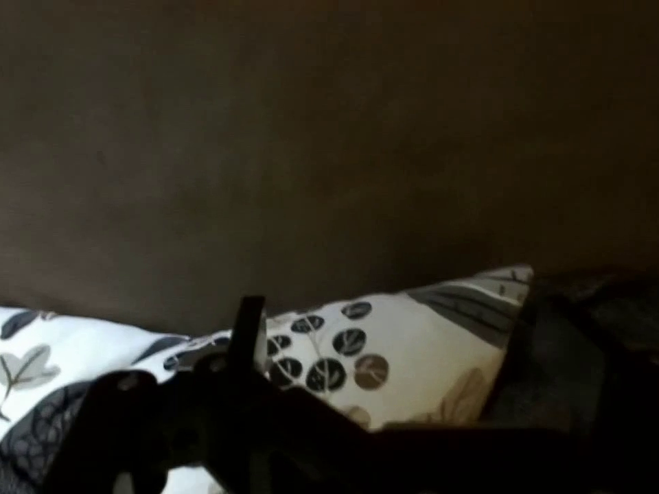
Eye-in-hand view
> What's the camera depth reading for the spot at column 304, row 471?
83 mm
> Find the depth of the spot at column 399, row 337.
314 mm
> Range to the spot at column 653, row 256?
382 mm
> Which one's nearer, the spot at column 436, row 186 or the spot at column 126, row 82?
the spot at column 126, row 82
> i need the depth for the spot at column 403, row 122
299 mm
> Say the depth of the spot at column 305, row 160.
308 mm
